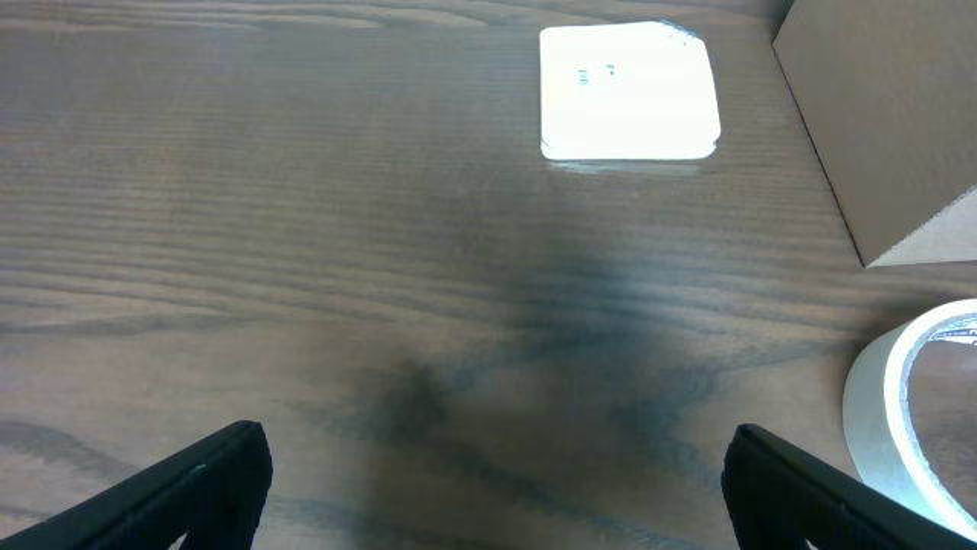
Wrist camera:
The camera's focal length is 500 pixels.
### Measure the gap from the fingertips to the white tape roll at x=896, y=474. Use mm. No need to be exact.
138 mm

### Measure the gap from the fingertips to the box at x=877, y=55. Use mm. No need to be exact.
207 mm

